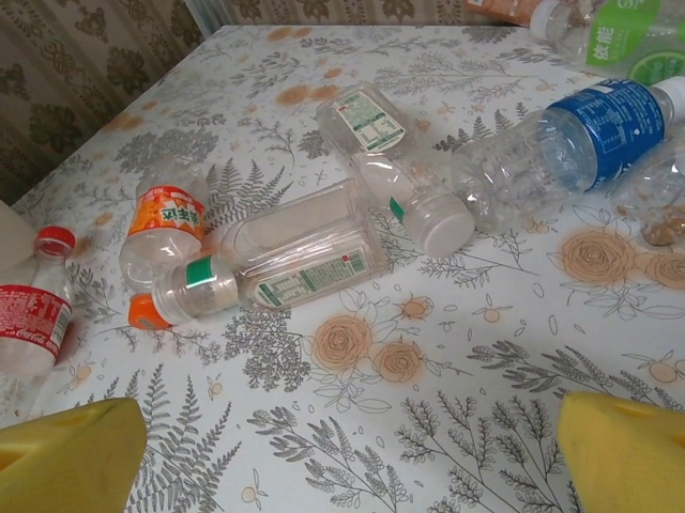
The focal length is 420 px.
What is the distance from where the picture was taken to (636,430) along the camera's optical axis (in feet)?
0.232

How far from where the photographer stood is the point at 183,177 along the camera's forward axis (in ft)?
1.200

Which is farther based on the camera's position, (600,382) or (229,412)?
(229,412)

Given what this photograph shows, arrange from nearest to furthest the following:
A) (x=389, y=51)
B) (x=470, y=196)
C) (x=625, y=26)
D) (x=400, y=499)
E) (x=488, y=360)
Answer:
(x=400, y=499) → (x=488, y=360) → (x=470, y=196) → (x=625, y=26) → (x=389, y=51)

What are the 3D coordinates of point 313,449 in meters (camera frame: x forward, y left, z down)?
(0.242, 0.019, 0.112)

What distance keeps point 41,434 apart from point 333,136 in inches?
11.38

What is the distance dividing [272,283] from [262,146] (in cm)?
21.9

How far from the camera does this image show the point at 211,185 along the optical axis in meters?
0.426

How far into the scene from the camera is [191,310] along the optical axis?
29.2cm

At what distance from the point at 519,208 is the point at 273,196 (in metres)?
0.219

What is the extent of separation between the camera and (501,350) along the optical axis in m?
0.245

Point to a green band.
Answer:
[200, 270]

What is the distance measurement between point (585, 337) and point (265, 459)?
19.9cm

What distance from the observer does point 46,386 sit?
32.8cm

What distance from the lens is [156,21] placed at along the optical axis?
0.663 m

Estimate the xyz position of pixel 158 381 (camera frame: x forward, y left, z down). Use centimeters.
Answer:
(30.1, 13.5, 9.1)

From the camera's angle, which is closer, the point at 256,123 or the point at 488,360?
the point at 488,360

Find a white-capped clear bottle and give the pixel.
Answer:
(396, 160)

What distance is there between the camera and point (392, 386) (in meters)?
0.251

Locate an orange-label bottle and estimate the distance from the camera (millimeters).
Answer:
(162,229), 327 millimeters
